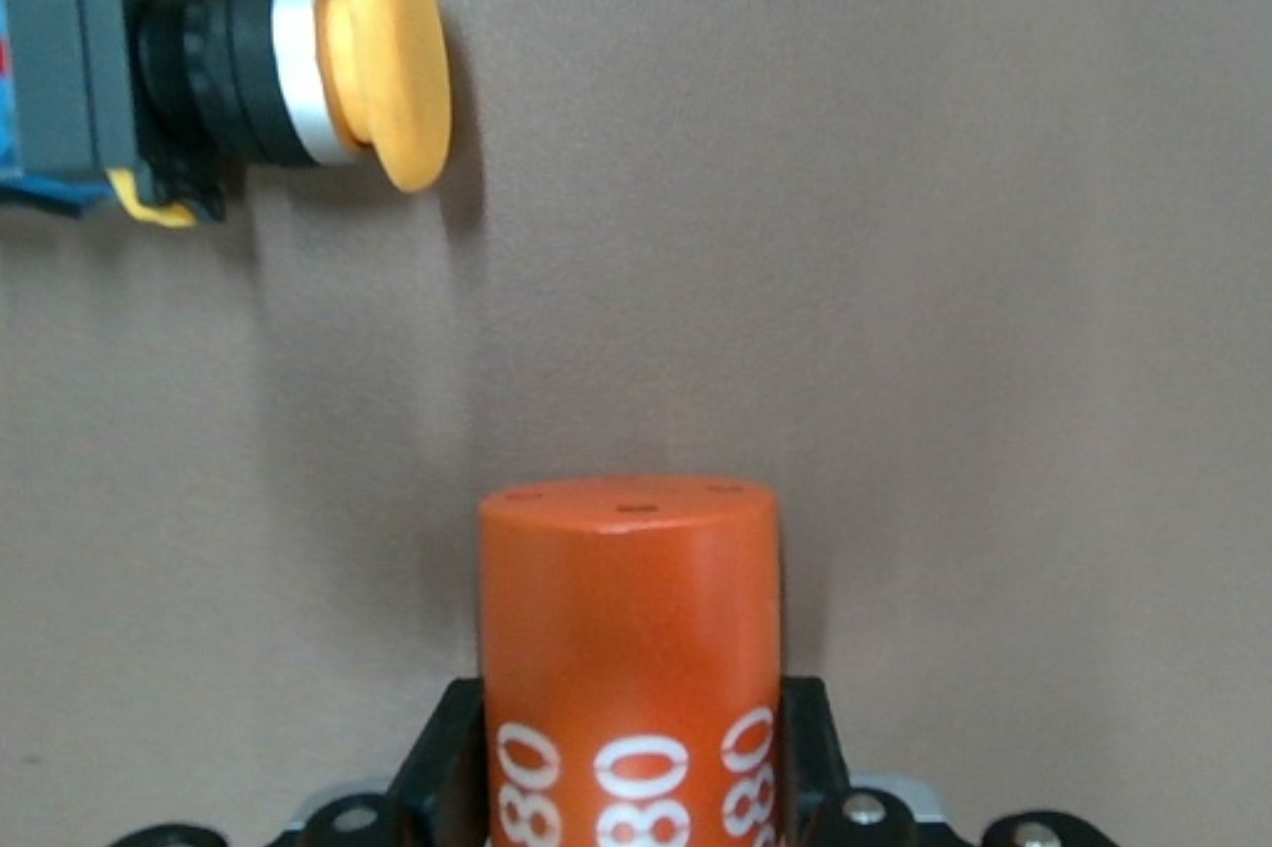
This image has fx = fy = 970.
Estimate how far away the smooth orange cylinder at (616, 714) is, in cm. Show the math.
True size ≈ 4.1 cm
Edges: (488, 716), (777, 712)
Size in the image = √((777 − 488)² + (716 − 712)²) = 289 px
Distance from the camera = focal length × true size ÷ size in the image = 970 × 4.1 ÷ 289 = 13.8 cm
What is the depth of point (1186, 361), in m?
0.180
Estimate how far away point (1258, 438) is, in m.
0.183
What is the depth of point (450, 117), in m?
0.164
